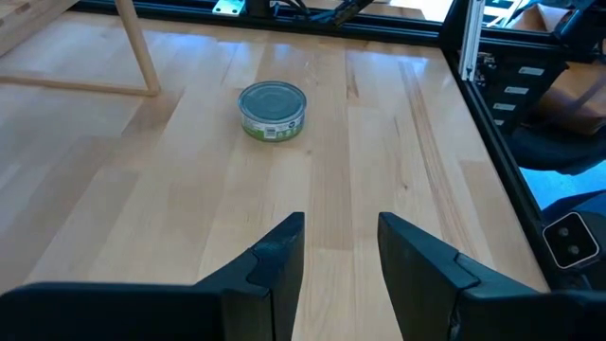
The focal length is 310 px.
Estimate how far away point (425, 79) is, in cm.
50.6
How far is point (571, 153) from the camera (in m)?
0.76
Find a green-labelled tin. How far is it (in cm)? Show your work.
Location: (272, 102)
Edge pixels: (241, 111), (304, 111)
Size in pixels = 304 - 241 = 63 px
Actual size ≈ 7.5 cm
Distance from the camera = focal length · actual size / size in pixels = 310 · 7.5 / 63 = 36.9 cm
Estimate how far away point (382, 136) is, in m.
0.40
